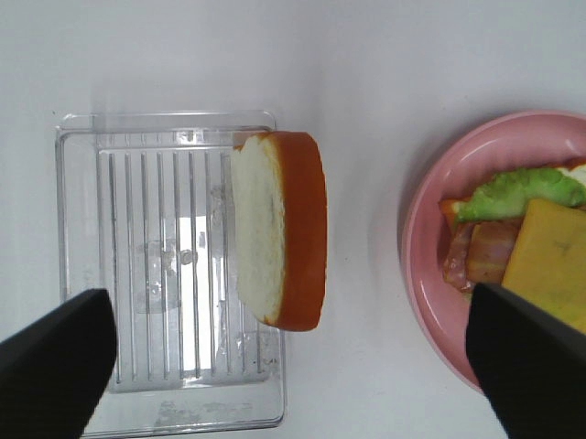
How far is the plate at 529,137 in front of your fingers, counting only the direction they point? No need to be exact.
Approximately 225 mm.
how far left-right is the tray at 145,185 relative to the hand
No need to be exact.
101 mm to the left.
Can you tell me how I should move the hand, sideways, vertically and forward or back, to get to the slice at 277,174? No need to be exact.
5 mm to the left, 11 mm up, 93 mm forward.
